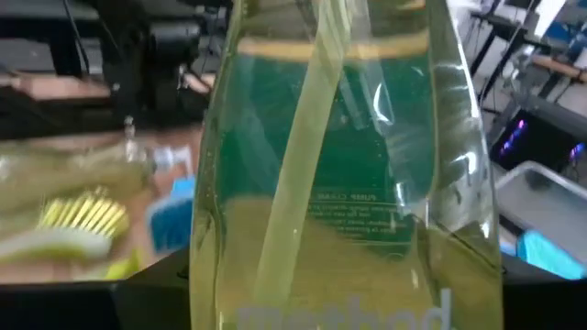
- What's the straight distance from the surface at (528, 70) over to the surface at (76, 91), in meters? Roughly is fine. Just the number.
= 3.5
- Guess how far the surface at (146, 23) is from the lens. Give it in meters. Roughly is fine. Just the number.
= 0.4
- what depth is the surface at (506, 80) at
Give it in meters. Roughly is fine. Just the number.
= 3.3
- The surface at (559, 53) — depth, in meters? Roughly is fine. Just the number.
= 2.8
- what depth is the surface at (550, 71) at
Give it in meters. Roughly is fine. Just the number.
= 2.6
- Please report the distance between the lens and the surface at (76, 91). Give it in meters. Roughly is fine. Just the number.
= 0.5
